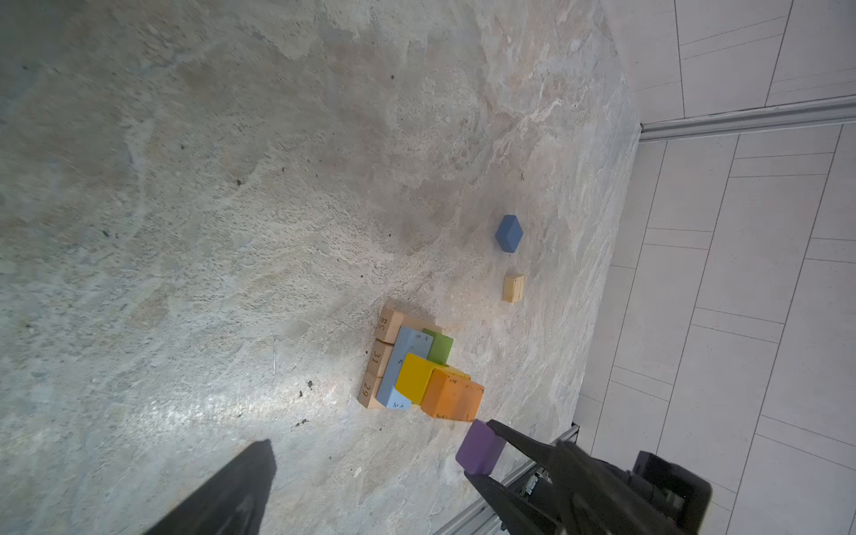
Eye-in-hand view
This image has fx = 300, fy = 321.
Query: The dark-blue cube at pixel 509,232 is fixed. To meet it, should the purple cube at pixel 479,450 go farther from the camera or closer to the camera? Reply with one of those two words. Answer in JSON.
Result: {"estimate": "farther"}
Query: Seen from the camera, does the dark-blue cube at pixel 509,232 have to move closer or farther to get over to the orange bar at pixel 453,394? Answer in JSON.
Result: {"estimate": "closer"}
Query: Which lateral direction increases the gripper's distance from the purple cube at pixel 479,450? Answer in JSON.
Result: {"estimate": "left"}
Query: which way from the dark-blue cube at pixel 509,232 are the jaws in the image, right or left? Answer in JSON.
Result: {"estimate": "left"}
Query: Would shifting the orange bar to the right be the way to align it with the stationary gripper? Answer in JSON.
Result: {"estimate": false}
